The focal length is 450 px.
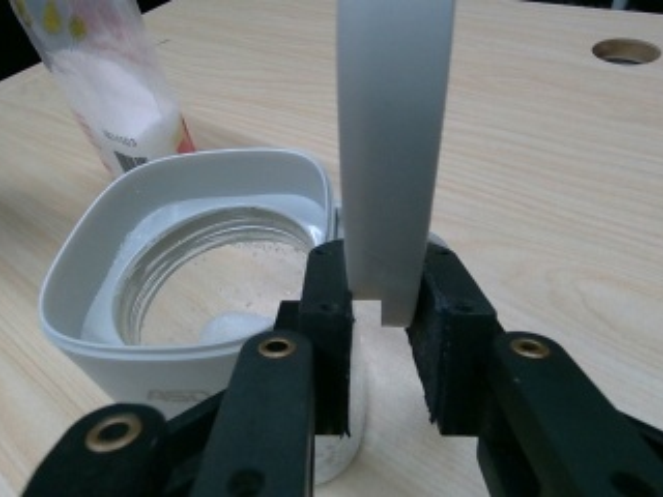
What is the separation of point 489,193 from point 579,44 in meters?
0.21

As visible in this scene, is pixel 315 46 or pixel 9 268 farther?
pixel 315 46

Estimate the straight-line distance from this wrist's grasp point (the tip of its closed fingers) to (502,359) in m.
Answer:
0.05

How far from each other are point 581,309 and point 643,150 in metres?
0.14

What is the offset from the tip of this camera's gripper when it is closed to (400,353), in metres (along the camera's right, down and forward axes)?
(0.021, 0.041, 0.092)

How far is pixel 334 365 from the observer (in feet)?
0.25

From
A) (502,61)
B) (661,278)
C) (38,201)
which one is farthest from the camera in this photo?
(502,61)

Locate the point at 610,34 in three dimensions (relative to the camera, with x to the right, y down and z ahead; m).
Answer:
(0.242, -0.186, 0.383)

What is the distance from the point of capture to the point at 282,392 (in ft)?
0.20

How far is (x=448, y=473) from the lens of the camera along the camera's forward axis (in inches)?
6.60

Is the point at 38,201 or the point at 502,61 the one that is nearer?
the point at 38,201

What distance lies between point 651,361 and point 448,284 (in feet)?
0.51

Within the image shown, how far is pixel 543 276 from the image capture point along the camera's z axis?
222 mm

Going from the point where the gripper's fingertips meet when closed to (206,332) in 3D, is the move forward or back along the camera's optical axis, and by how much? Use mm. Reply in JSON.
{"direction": "forward", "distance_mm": 110}

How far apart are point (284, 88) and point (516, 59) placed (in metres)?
0.20

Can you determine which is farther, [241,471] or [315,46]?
[315,46]

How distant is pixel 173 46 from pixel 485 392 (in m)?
0.52

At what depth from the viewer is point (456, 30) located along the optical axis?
428 mm

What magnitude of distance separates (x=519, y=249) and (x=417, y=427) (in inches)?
4.38

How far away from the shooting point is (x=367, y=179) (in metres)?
0.06

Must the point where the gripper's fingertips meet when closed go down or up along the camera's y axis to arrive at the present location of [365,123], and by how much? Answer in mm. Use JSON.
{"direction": "up", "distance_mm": 23}

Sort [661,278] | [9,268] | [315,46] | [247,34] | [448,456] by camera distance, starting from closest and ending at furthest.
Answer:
[448,456] → [661,278] → [9,268] → [315,46] → [247,34]

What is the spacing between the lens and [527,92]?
0.34 metres

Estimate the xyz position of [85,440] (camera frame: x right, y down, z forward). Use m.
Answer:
(-0.030, 0.024, 0.056)

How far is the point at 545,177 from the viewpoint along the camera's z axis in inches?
10.69

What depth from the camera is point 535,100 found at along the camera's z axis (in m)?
0.33

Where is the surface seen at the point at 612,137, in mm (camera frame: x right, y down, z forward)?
(183, -72, 289)
